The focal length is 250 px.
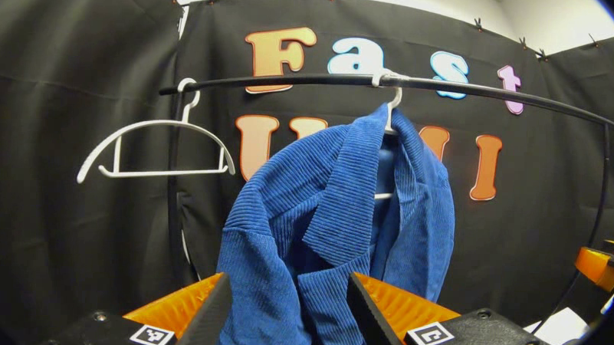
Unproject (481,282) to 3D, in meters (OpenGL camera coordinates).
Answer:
(0.912, -0.649, -0.906)

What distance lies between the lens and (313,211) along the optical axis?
0.239 meters

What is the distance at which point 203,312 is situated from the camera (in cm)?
9.5

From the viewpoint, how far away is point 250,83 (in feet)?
1.202

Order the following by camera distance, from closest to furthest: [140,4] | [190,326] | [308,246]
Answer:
[190,326] < [308,246] < [140,4]

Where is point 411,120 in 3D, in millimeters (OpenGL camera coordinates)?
(405, 223, -871)

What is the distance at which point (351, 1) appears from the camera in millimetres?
880

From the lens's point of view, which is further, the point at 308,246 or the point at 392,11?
the point at 392,11

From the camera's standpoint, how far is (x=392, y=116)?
1.057 feet

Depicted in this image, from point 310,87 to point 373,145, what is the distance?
713mm

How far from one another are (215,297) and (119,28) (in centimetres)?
88.9

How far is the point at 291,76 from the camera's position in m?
0.345

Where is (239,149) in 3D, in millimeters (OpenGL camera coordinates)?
(-254, 100, -897)

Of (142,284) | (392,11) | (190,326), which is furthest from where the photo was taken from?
(392,11)

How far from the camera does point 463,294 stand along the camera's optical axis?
2.984ft

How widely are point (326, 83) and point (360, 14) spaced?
0.879m

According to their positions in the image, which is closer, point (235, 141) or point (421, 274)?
point (421, 274)

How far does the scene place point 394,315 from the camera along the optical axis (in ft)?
0.312

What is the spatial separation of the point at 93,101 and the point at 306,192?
2.257 ft

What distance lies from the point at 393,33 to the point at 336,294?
1.121 metres

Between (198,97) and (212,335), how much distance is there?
1.468 ft

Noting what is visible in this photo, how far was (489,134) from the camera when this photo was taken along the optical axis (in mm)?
872

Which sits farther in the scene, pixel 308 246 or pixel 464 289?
pixel 464 289
